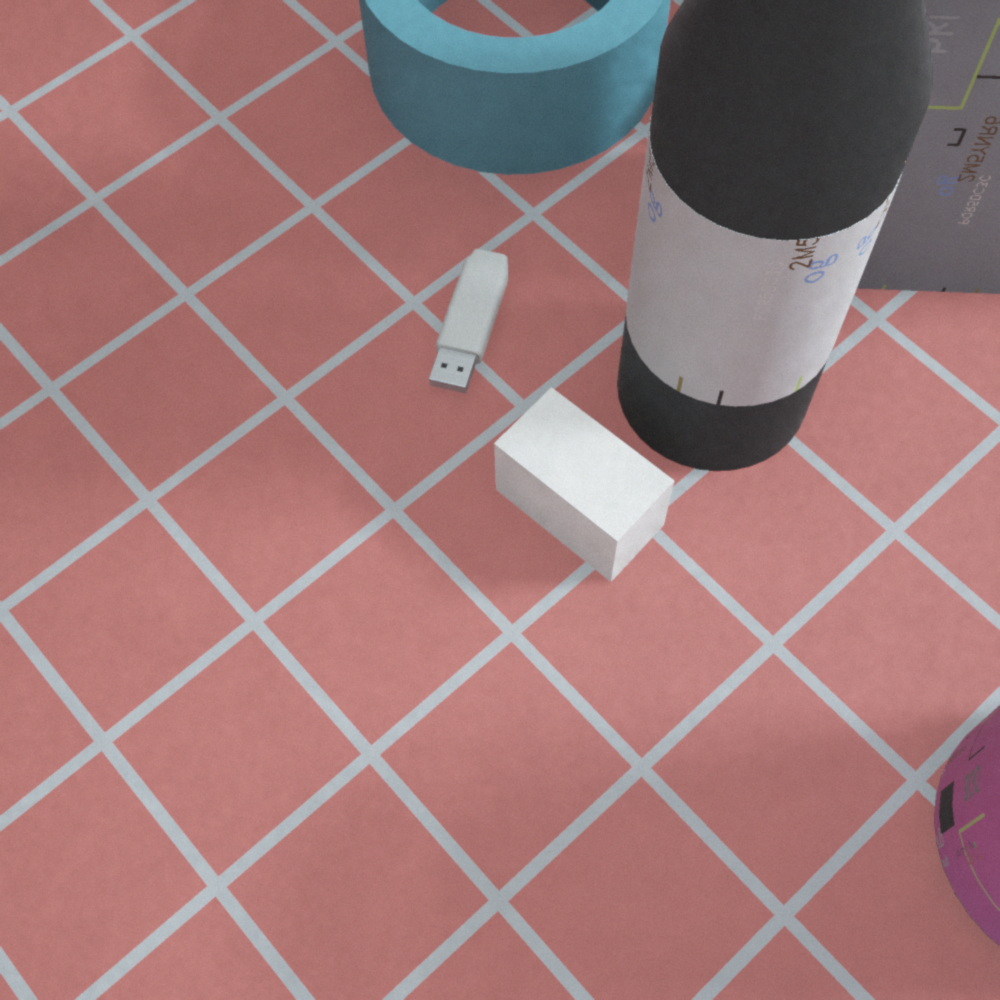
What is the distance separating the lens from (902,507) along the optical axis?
39.6 centimetres

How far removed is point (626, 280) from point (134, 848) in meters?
0.23

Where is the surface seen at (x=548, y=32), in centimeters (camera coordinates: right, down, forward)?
(1.8, -17.0, 48.0)

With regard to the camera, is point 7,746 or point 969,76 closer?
point 969,76

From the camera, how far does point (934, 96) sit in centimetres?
35.0

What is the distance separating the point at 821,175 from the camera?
0.28 metres

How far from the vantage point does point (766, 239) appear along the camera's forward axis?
29.8 centimetres

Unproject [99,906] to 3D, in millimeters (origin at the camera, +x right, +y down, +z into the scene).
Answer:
(-106, 107, 348)

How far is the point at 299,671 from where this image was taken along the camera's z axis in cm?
37.6

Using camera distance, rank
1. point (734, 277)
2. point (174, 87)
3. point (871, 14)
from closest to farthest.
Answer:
point (871, 14) → point (734, 277) → point (174, 87)

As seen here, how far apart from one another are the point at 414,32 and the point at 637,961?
284 mm

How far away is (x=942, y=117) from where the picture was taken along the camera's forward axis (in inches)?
14.03

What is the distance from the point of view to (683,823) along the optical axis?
1.167 ft

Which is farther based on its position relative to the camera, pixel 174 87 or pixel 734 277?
pixel 174 87

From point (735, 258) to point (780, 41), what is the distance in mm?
59

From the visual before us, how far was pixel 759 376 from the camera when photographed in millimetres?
352

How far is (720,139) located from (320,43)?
247mm
